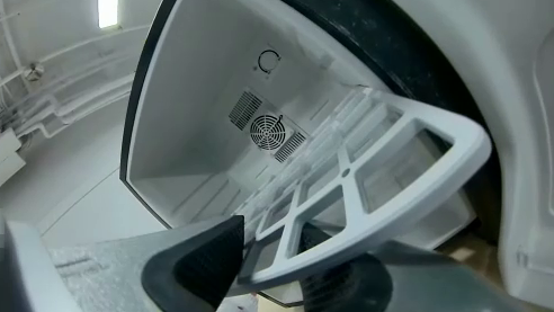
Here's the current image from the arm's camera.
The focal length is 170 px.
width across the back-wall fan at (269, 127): 80 millimeters
